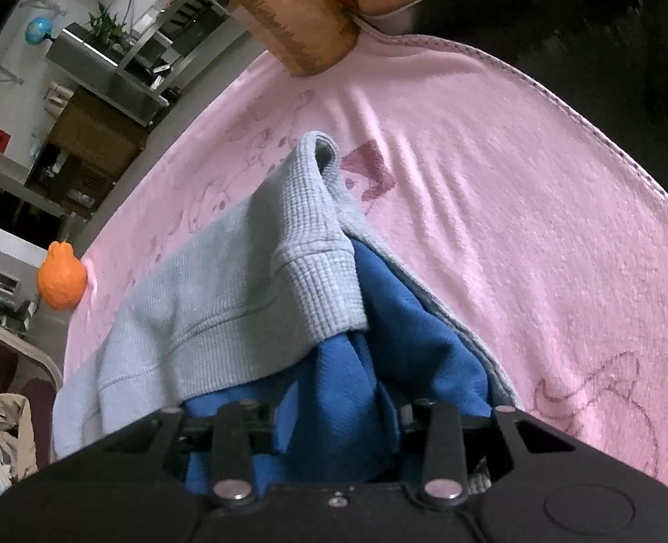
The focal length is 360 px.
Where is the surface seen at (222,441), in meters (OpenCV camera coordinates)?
(-0.024, 0.036, 0.068)

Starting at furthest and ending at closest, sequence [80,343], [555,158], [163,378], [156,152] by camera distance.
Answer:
[156,152] → [80,343] → [163,378] → [555,158]

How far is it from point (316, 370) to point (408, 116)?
7.10 inches

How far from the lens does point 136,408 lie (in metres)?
0.214

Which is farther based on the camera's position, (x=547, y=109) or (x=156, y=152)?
(x=156, y=152)

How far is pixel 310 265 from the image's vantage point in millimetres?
158

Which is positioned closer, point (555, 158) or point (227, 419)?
point (227, 419)

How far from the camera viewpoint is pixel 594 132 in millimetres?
148

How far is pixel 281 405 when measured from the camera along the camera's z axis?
0.320ft

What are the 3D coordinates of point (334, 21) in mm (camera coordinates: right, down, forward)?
(0, -236, 280)

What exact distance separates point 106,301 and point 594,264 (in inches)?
19.89

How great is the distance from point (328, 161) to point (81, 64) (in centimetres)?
225.9

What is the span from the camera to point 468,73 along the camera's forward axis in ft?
0.693

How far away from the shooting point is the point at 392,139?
0.745ft

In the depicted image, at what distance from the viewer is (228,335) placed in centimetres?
18.8

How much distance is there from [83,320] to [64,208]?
2256 mm

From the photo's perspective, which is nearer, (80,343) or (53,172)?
(80,343)

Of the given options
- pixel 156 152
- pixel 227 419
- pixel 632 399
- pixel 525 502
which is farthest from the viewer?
pixel 156 152

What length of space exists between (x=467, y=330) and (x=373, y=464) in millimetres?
66

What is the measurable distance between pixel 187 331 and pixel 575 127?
259 millimetres

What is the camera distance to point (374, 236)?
0.183m

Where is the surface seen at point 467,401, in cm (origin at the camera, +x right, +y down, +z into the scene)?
(4.5, 4.3, 10.8)

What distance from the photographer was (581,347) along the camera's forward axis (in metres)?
0.123
